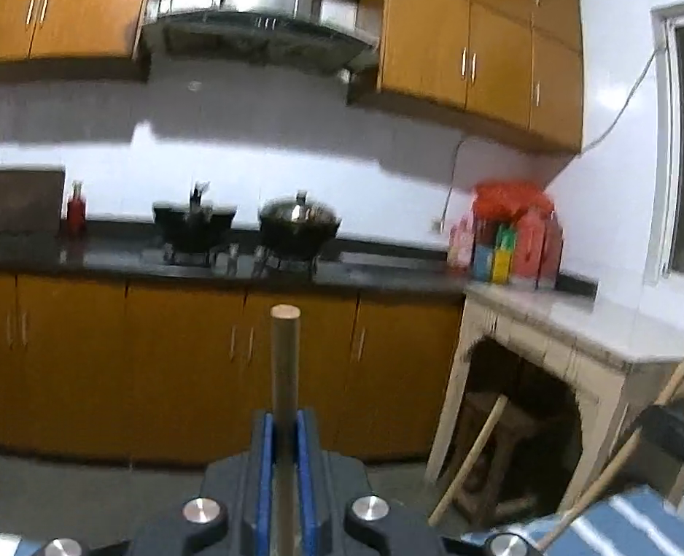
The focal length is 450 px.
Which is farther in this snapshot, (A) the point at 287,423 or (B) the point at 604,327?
(B) the point at 604,327

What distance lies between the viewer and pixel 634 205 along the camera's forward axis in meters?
1.68

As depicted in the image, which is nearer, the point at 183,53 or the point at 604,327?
the point at 604,327

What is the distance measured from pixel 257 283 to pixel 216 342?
0.779 feet

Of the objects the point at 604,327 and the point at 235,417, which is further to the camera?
the point at 235,417

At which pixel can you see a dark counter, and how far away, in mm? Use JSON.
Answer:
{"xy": [111, 257], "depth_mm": 1358}

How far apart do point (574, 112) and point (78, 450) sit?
2.65 meters

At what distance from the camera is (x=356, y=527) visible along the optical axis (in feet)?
0.24

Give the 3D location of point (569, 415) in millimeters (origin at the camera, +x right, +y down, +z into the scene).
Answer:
(821, 463, 1390)

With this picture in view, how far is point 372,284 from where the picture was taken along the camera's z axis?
1.55m

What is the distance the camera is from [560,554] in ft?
1.61

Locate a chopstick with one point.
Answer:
(286, 390)

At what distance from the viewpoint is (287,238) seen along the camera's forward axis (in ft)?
5.42

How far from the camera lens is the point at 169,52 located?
1635 millimetres

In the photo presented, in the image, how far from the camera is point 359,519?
7.3 cm

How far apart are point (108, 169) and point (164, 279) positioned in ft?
2.47

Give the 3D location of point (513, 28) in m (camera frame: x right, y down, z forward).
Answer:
(0.826, -1.163, 1.747)

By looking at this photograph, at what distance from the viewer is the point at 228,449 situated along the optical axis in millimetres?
1503

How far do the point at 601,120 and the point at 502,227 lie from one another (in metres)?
0.78

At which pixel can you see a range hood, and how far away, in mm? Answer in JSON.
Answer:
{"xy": [263, 27], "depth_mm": 1385}
